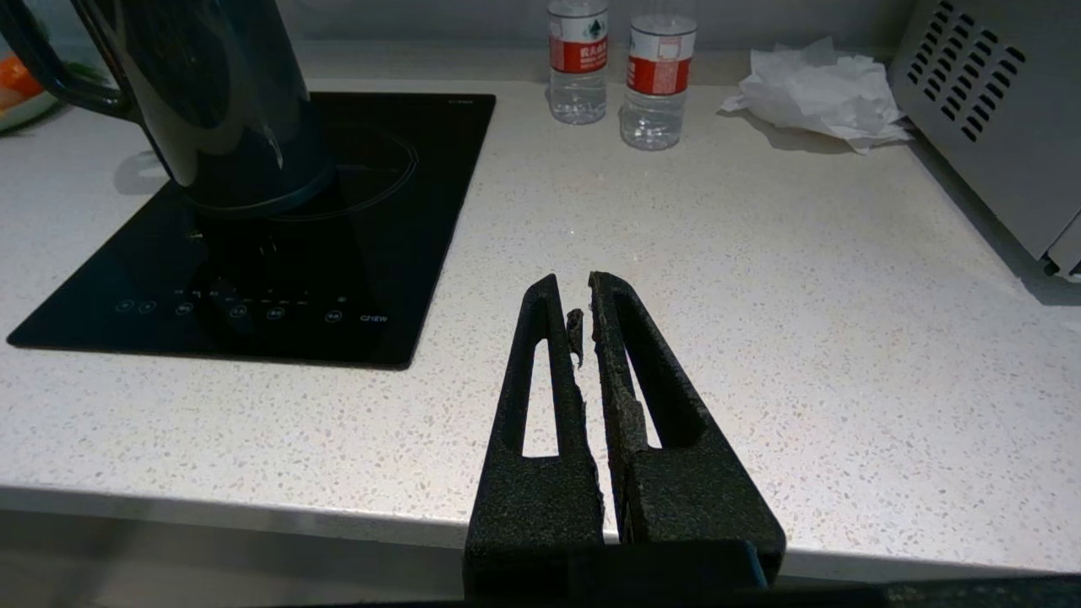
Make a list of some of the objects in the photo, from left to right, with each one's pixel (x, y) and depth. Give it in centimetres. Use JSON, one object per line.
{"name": "plate", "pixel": [34, 107], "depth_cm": 63.5}
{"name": "dark kettle", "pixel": [217, 89], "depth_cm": 41.6}
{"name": "black induction cooktop", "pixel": [349, 275], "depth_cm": 43.6}
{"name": "clear plastic water bottle", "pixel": [578, 29], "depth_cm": 53.1}
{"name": "clear plastic water bottle", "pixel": [663, 32], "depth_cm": 47.8}
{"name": "crumpled white tissue", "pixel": [850, 99], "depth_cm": 53.4}
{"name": "gray microwave oven", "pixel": [994, 86], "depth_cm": 43.6}

